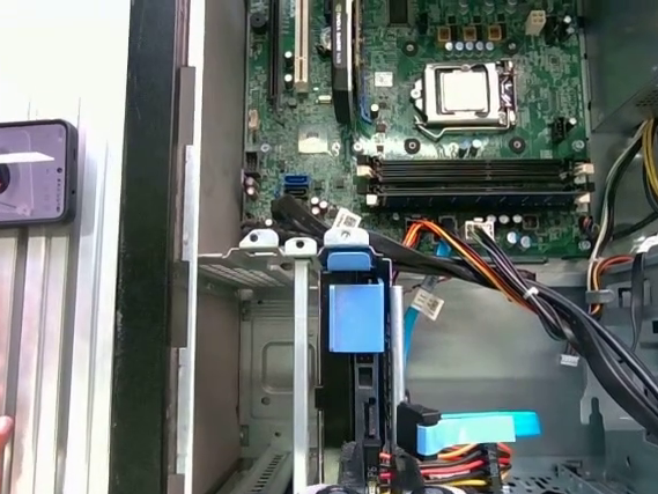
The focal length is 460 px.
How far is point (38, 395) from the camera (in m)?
0.334
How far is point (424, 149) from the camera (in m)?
0.326
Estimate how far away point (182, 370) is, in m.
0.165
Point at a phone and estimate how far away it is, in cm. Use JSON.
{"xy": [27, 175], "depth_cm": 33.5}
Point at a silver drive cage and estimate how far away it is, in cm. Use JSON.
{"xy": [271, 346], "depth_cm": 32.9}
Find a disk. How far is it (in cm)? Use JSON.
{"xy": [357, 315], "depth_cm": 17.6}
